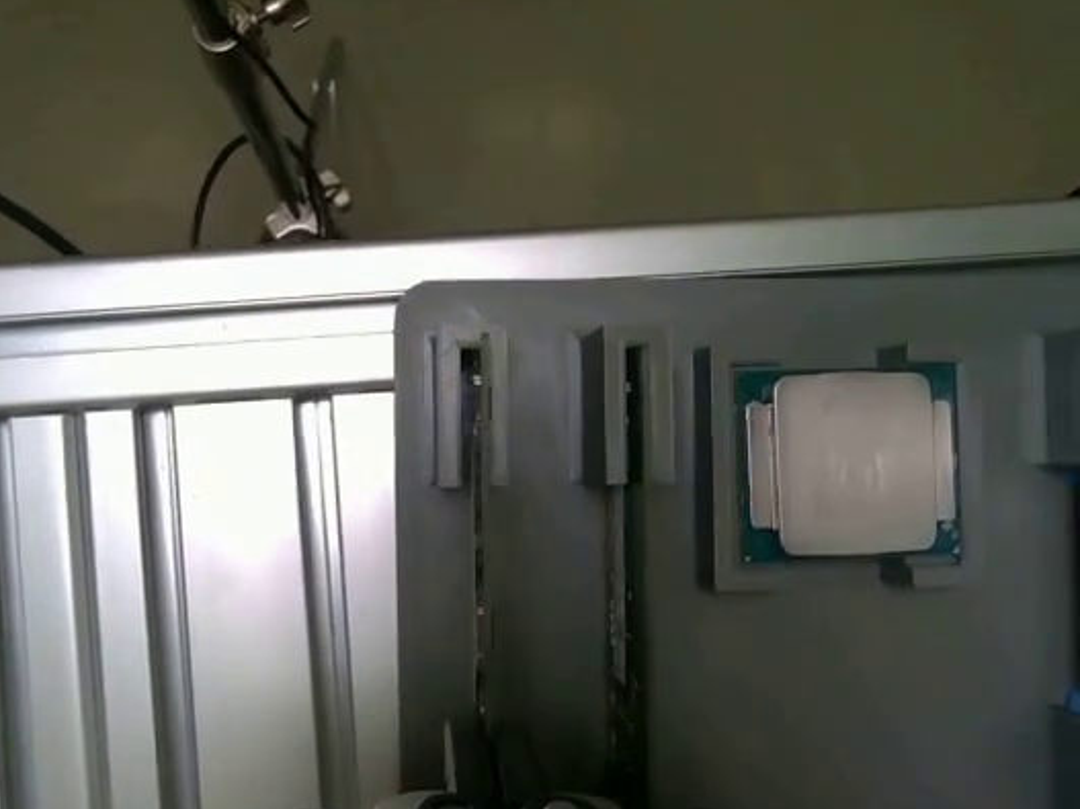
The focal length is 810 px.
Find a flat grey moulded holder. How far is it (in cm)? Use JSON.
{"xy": [835, 724], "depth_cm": 19.5}
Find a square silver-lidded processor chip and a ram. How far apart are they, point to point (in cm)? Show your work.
Square silver-lidded processor chip: pixel (849, 463), depth ≈ 18.3 cm
Ram: pixel (480, 560), depth ≈ 18.6 cm
Offset across the image ≈ 8.7 cm
Depth offset = 18.6 − 18.3 = 0.3 cm
Straight-line distance = √(offset across the image² + depth offset²) = √(8.7² + 0.3²) = 8.7 cm
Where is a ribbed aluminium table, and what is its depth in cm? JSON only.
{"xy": [76, 621], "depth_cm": 20.1}
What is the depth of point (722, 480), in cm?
18.6
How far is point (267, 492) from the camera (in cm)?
20.4
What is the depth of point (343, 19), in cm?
106.2
